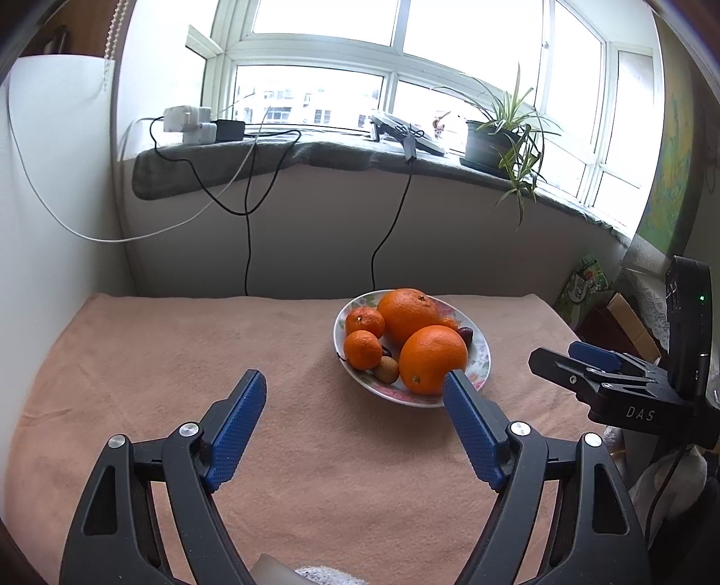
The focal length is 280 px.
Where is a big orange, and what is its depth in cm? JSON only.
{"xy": [436, 350], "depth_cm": 22.7}
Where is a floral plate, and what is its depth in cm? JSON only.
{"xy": [478, 354], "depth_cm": 29.2}
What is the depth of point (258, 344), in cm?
29.4
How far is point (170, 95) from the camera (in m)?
0.413
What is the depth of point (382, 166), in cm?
42.0
